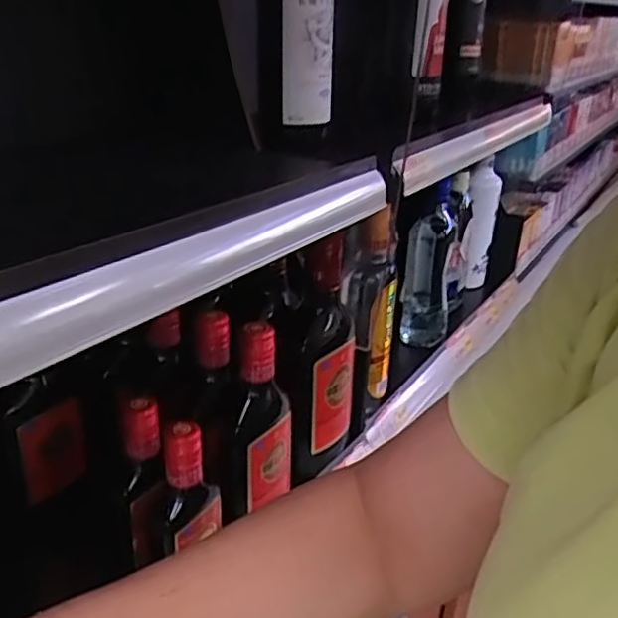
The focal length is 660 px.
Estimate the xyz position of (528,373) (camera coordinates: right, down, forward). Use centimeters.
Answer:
(9.1, 2.7, 27.5)

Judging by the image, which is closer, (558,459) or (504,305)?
(558,459)

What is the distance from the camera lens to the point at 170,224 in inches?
14.23

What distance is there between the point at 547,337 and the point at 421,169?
424mm

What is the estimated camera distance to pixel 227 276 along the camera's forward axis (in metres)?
0.40

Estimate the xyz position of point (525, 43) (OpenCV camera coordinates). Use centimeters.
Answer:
(40.1, -49.4, 122.6)

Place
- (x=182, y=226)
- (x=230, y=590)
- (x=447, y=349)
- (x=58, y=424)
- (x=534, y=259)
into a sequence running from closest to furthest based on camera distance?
(x=230, y=590), (x=182, y=226), (x=58, y=424), (x=447, y=349), (x=534, y=259)

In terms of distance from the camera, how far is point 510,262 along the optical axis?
1.20 metres

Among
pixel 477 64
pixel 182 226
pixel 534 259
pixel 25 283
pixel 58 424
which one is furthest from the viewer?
pixel 534 259

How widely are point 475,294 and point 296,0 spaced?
66.9 cm

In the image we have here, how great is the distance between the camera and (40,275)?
294mm

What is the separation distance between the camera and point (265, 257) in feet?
1.42

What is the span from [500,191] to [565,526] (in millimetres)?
974

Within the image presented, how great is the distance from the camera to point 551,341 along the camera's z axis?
0.874ft

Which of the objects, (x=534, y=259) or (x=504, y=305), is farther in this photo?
(x=534, y=259)

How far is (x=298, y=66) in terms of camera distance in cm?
65.1

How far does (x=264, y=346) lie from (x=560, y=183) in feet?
3.84

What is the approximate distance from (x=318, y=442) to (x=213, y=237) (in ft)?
0.96

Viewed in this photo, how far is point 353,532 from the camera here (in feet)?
1.11

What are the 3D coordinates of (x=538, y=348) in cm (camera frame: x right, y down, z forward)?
(9.5, 1.6, 27.3)

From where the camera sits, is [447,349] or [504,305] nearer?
[447,349]

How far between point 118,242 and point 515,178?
102.2 centimetres

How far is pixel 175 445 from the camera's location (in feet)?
1.49
